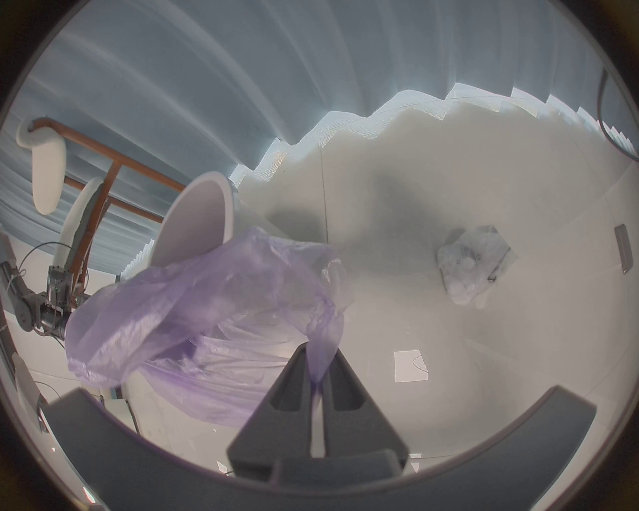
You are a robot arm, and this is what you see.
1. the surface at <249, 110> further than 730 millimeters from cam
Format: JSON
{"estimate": false}
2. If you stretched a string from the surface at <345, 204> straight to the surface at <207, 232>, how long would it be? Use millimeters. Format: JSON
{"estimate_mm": 269}
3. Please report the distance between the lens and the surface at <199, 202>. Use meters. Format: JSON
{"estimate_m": 0.20}
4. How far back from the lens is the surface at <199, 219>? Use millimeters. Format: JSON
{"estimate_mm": 224}
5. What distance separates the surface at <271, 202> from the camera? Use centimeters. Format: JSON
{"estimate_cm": 45}
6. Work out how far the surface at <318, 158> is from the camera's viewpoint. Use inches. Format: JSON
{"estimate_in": 17}
